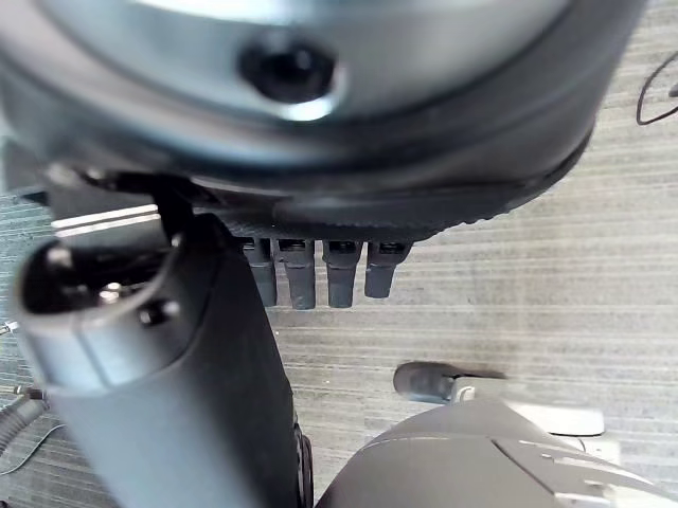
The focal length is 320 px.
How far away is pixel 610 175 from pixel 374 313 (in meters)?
0.467

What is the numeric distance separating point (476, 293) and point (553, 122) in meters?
0.582

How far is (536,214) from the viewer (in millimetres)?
555

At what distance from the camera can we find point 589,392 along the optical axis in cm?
52.9

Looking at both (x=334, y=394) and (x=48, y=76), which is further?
(x=334, y=394)

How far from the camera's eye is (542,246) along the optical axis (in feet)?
1.808

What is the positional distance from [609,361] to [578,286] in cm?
12.9

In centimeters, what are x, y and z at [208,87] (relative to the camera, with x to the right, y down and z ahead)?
(-1.7, -2.4, 4.2)

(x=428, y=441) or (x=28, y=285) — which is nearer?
(x=28, y=285)

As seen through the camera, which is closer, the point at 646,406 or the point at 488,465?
the point at 488,465

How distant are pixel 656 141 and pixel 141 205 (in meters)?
0.735

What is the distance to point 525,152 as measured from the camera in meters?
0.053

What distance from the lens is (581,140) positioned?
0.062 m

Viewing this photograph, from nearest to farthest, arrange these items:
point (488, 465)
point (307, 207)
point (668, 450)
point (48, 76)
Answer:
point (48, 76) → point (307, 207) → point (488, 465) → point (668, 450)

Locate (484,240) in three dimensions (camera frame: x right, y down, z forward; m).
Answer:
(0.266, -0.046, 0.580)

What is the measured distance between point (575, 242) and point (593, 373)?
21.7 cm

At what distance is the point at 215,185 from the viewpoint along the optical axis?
5.5 centimetres

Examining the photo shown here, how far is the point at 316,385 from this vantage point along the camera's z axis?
69.4cm

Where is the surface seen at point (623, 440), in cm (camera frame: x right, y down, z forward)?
(46.3, 28.4, 51.4)

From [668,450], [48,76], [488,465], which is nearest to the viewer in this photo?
[48,76]

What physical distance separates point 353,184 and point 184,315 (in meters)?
0.034

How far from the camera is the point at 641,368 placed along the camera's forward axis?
1.661 feet

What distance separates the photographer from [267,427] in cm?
6.5
